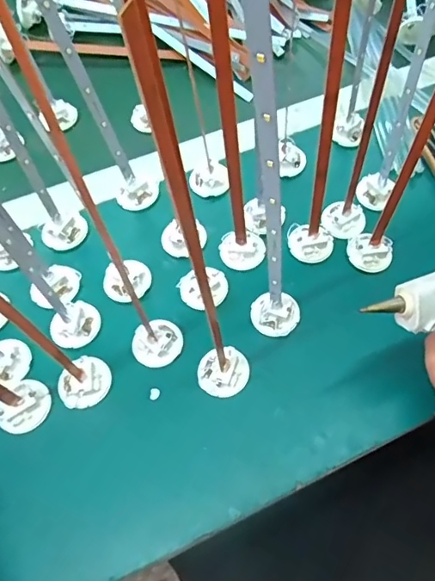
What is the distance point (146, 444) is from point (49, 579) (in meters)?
0.099

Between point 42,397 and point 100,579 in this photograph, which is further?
point 42,397

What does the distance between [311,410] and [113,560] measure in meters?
0.168

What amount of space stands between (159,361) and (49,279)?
0.374 feet

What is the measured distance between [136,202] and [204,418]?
20.8 cm

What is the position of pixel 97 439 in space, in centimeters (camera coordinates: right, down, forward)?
(-8.6, 10.9, 38.5)

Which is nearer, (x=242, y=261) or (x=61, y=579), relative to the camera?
(x=61, y=579)

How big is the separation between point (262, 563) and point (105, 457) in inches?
9.06

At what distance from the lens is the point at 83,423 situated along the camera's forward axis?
1.280 ft

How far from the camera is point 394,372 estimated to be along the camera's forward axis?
0.392 metres

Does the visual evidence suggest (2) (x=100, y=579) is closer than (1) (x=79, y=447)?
Yes

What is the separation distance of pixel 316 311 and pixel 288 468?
0.128m

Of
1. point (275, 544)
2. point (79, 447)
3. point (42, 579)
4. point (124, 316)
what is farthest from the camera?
point (275, 544)

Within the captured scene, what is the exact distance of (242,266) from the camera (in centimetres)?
43.7

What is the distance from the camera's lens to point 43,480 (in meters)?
0.374

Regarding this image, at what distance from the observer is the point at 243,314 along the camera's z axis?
1.369 feet

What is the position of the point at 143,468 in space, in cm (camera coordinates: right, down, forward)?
(-5.1, 12.7, 37.4)

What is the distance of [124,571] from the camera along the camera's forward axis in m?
0.346

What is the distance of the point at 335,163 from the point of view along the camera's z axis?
0.505 metres

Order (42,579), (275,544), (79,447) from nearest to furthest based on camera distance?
(42,579), (79,447), (275,544)

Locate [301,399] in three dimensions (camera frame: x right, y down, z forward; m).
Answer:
(0.065, 0.083, 0.385)

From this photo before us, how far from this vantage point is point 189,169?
0.489 meters

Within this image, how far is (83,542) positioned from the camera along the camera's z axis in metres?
0.355
